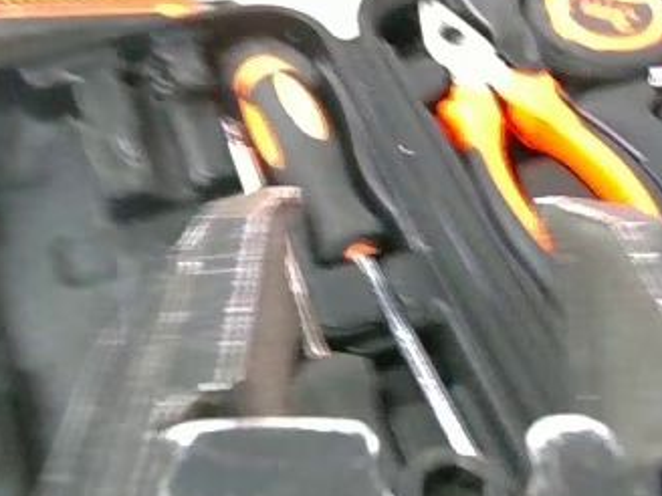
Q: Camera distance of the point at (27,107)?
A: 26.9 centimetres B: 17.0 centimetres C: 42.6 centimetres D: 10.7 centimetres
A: A: 26.9 centimetres
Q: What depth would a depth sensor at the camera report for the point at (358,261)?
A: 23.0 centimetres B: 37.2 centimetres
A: A: 23.0 centimetres
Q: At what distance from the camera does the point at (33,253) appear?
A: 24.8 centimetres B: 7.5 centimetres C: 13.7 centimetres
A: A: 24.8 centimetres
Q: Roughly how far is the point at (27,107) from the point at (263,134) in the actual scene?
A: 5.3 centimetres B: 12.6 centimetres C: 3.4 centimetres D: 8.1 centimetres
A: D: 8.1 centimetres
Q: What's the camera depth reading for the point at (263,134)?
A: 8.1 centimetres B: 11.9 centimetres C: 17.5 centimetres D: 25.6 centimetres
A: D: 25.6 centimetres
